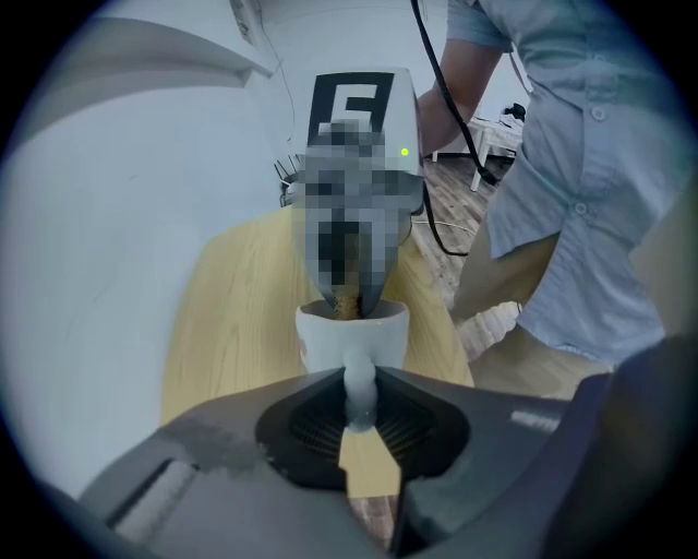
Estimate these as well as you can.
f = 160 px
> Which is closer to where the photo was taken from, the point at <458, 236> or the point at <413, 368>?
The nearer one is the point at <413, 368>.
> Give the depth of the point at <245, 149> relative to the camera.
I'd say 79.2 cm.
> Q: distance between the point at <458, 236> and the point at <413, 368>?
Roughly 127.4 cm in a straight line.
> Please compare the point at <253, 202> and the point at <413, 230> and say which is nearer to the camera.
The point at <253, 202> is closest.
